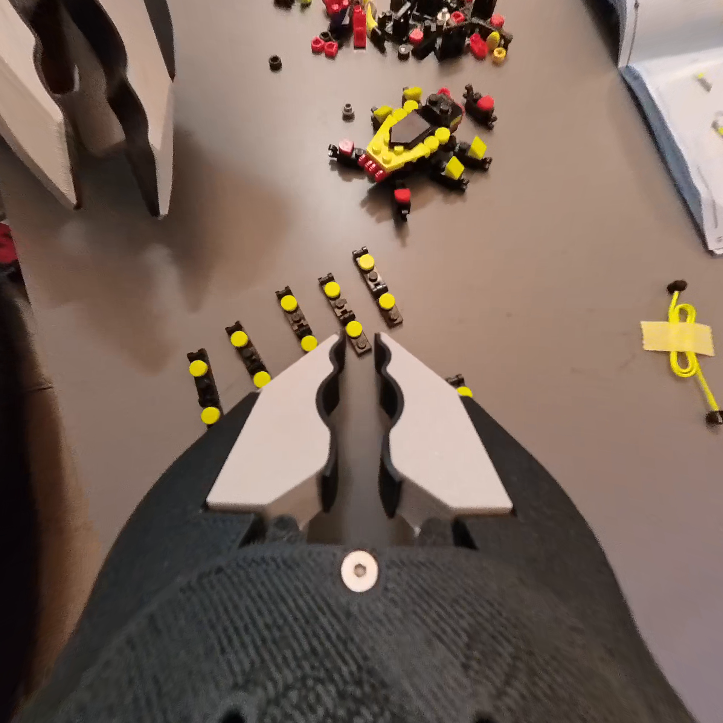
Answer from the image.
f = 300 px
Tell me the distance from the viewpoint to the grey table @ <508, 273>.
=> about 16.4 cm
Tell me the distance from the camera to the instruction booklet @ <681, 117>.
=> about 17.9 cm
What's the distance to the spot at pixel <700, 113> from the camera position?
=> about 18.0 cm
